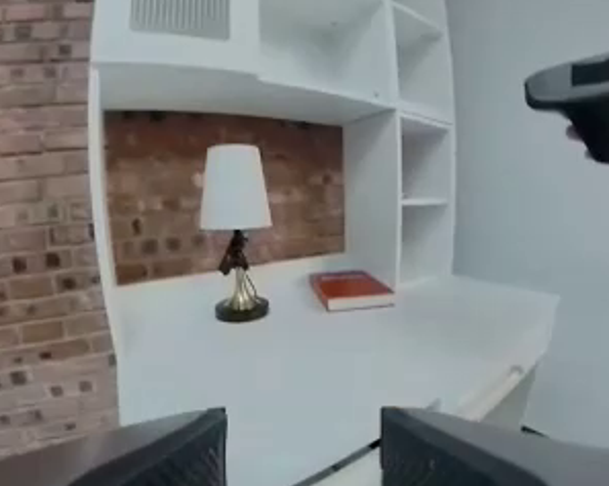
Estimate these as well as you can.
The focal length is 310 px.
### Camera distance of point <50, 337>?
Roughly 65.6cm

### what depth is point <122, 167> at
Roughly 72.4cm

### Find the depth of point <35, 156>.
Roughly 60.7cm

### How far would I have to move to get from point <441, 298> to point <50, 337> in a straight line?
Roughly 104.6cm

### how far apart point <292, 333> and point <35, 156>
Roughly 74.6cm

### Find how much deeper point <499, 273> is than point <441, 298> in this image.
Roughly 36.2cm

